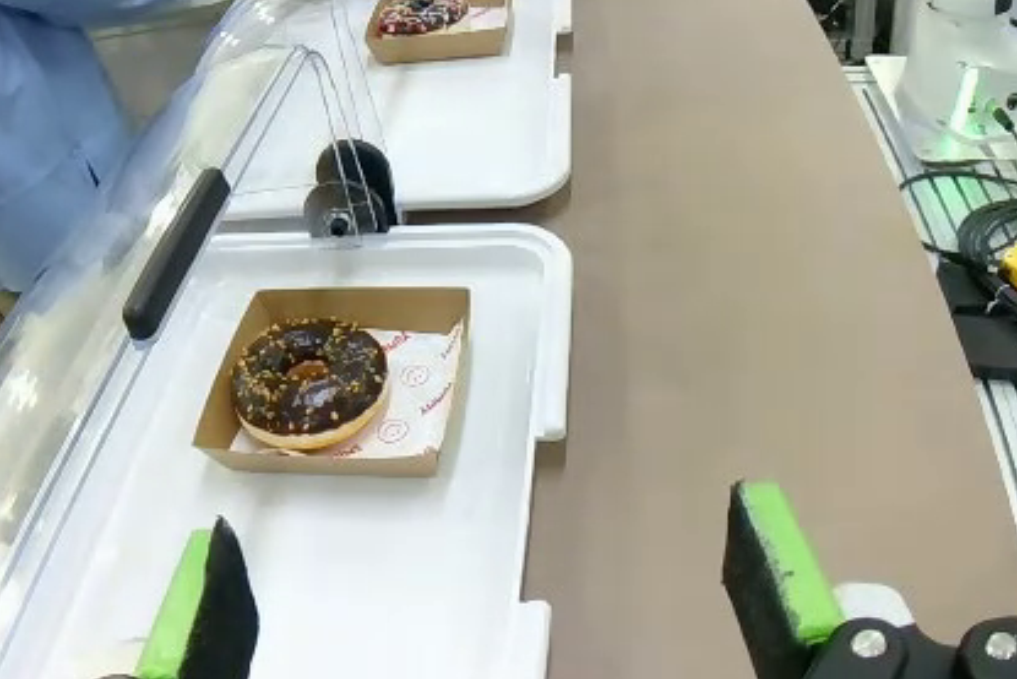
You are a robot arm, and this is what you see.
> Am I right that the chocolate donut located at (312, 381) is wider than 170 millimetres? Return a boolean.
false
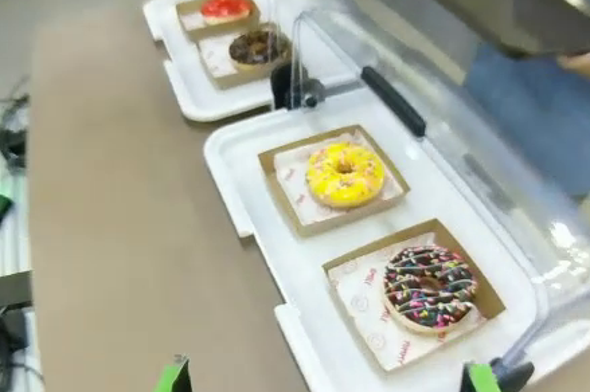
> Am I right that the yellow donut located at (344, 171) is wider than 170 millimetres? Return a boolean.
false
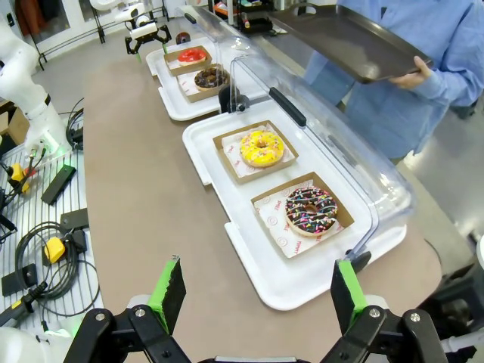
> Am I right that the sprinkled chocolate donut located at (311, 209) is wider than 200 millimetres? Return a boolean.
false
